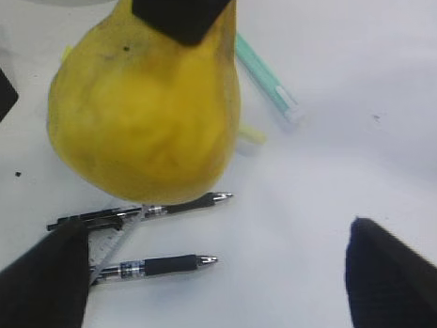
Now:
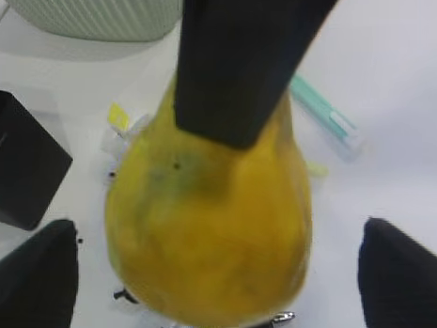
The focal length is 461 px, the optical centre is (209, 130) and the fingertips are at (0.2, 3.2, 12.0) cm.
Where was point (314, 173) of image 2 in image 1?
[253, 138]
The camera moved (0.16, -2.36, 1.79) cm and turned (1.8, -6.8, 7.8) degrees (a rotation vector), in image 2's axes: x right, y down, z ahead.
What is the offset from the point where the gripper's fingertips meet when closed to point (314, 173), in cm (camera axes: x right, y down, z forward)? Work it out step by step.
Match in image 1: (253, 138)
Lens distortion: small
Corrected for the turn = (253, 138) rotated by (-1.8, 6.8, -7.8) degrees = (311, 143)
Parallax in y = 143 - 173 = -30 px
Pixels from centre = 143 - 130 = 13 px
Depth = (focal length * move down - pixels from centre * move ahead) / parallax = (461 * (-2.36) - 13 * 1.79) / (-30) = (-1087.96 - 23.27) / (-30) = -1111.23 / (-30) = 37.0 cm
Right of the camera = (x - centre x) * depth / focal length = (314 - 209) * 37.0 / 461 = 8.4 cm
Down from the camera = (y - centre y) * depth / focal length = (173 - 130) * 37.0 / 461 = 3.5 cm
Offset = (right, down, depth) - fingertips = (8.4, 3.5, 37.0) - (0.2, 3.2, 12.0) = (8.2, 0.3, 25.0) cm
Would the fingertips close on that exact spot? no
